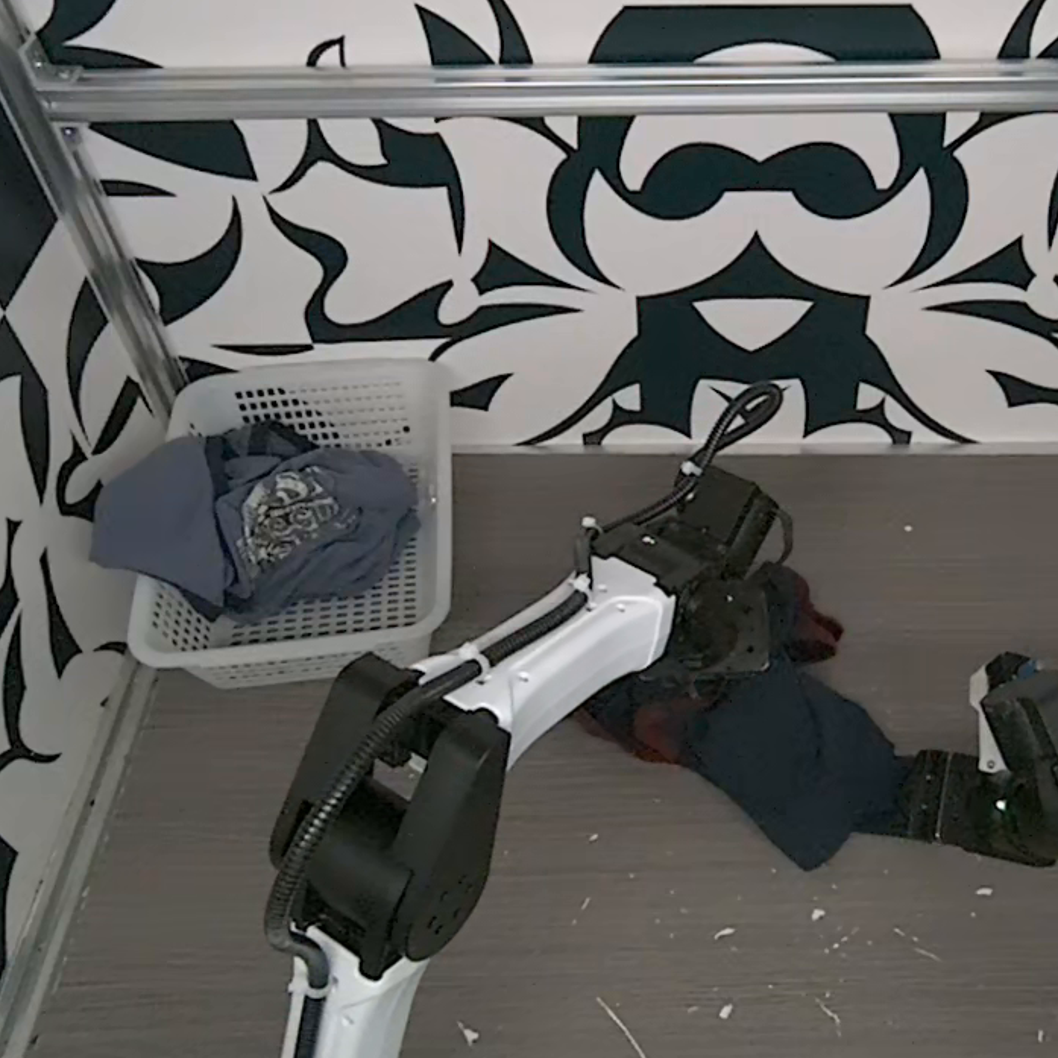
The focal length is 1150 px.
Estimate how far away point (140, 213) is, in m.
1.054
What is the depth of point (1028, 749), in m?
0.727
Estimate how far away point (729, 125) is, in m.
0.999
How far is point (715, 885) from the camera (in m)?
0.931
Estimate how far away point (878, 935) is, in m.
0.900
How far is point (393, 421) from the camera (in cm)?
120.5
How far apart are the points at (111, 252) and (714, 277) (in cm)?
56.0
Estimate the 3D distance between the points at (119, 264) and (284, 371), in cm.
18.0
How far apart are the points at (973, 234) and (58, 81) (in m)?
0.801
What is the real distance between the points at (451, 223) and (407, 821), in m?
0.702
